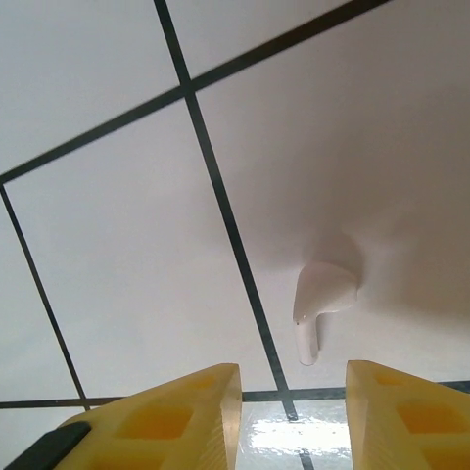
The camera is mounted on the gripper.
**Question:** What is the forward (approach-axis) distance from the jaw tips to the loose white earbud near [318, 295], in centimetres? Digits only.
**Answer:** 2.0

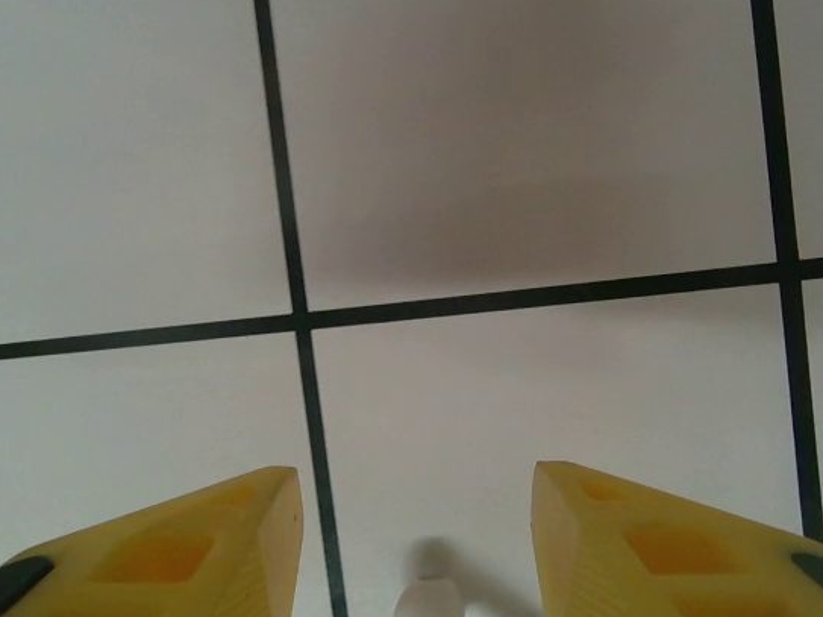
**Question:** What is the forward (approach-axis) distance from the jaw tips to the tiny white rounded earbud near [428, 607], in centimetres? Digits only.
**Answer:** 1.4

